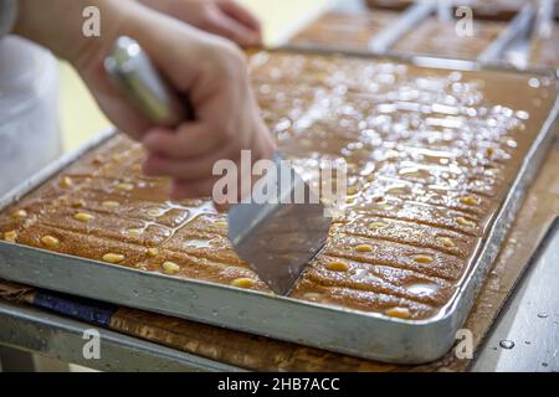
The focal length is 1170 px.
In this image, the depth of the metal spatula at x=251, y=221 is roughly 40 inches.
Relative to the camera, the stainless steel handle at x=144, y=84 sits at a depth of 33 inches.
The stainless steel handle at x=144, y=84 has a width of 1 inch.
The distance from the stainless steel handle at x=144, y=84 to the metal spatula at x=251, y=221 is 8 inches.
